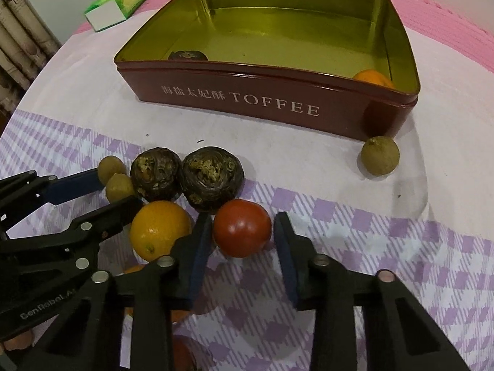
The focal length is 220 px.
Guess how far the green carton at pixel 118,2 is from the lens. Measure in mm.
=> 293 mm
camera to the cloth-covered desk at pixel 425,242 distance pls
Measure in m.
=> 0.097 m
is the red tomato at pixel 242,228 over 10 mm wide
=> yes
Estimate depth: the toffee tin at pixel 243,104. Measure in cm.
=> 15.4 cm
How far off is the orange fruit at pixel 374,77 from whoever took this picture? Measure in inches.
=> 4.7 in
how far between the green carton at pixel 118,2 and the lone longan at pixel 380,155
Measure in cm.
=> 46.7 cm
